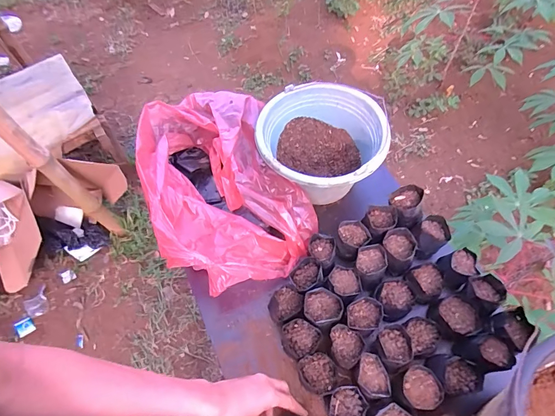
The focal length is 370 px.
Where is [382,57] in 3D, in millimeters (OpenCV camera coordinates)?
(666, -959, 2358)

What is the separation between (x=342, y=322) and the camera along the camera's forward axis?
615 mm

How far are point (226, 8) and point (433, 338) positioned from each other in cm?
255.0

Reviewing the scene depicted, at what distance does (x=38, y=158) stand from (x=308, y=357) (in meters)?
0.99

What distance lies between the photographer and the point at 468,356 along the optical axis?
589 millimetres

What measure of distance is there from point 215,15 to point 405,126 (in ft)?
5.01

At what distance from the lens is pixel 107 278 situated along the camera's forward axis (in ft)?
5.00

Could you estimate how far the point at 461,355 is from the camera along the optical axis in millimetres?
595

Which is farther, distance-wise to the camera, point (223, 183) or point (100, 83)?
point (100, 83)

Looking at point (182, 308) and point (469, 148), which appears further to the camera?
point (469, 148)

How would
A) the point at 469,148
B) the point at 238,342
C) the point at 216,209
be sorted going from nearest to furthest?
the point at 238,342 < the point at 216,209 < the point at 469,148

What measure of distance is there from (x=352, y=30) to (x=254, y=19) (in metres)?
0.68

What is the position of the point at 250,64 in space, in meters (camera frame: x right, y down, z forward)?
(-0.164, -0.884, 2.282)

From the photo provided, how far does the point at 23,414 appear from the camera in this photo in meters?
0.34

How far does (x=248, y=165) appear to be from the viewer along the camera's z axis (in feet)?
2.52

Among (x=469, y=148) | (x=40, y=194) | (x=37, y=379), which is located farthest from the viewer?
(x=469, y=148)

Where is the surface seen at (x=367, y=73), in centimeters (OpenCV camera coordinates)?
(56.2, -84.4, 231.7)

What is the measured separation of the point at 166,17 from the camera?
2530 mm

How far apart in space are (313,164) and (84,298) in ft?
3.84

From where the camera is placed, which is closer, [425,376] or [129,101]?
[425,376]

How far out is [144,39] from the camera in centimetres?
236.9

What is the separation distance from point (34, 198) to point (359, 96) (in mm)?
1228

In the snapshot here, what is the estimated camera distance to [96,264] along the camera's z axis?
61.30 inches
